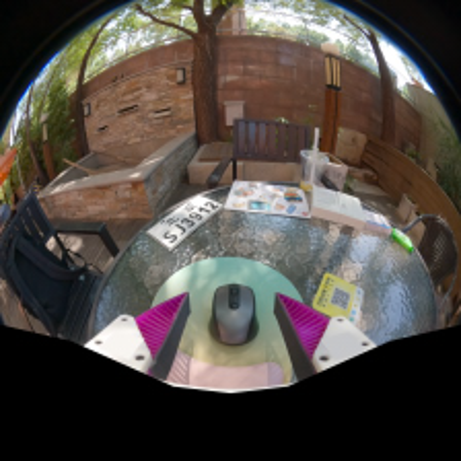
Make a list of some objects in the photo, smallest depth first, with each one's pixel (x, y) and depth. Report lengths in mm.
- gray computer mouse: [233, 305], 208 mm
- yellow QR code card: [336, 295], 249 mm
- green mouse pad: [200, 278], 282 mm
- white license plate: [184, 221], 395 mm
- white box: [328, 204], 399 mm
- plastic cup: [311, 165], 443 mm
- colorful sticker sheet: [245, 196], 475 mm
- brown wooden bench: [270, 140], 1012 mm

